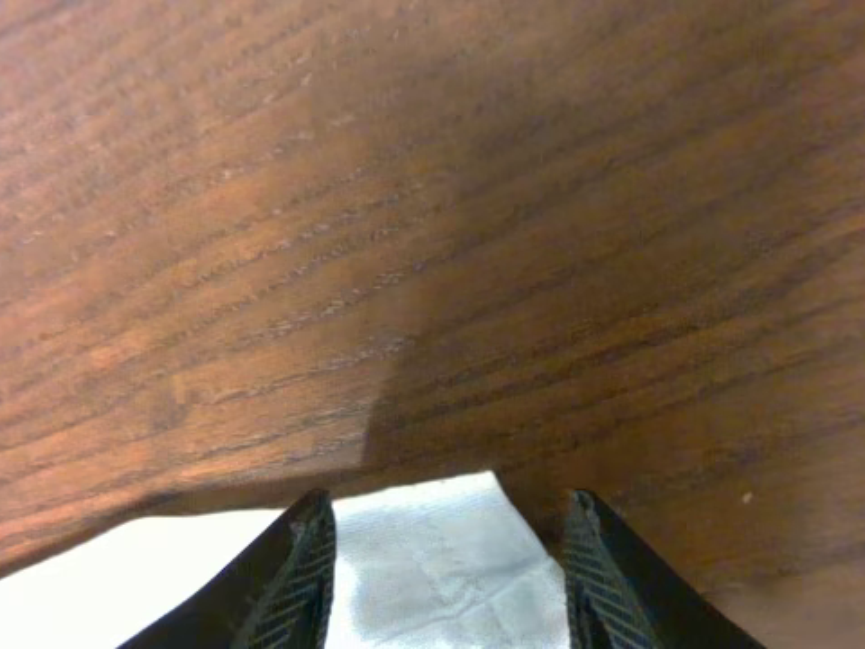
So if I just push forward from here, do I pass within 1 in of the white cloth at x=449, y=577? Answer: yep
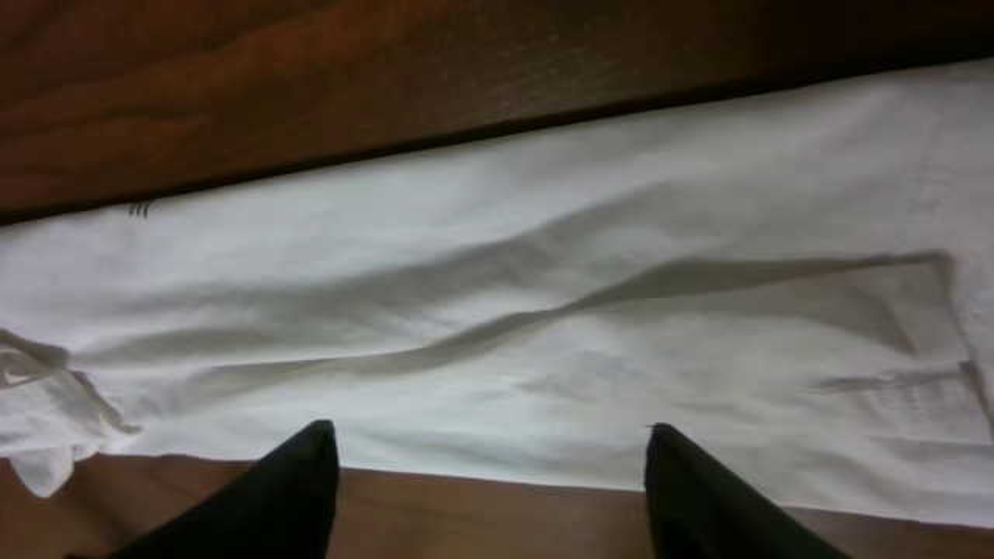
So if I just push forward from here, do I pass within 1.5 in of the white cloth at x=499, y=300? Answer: yep
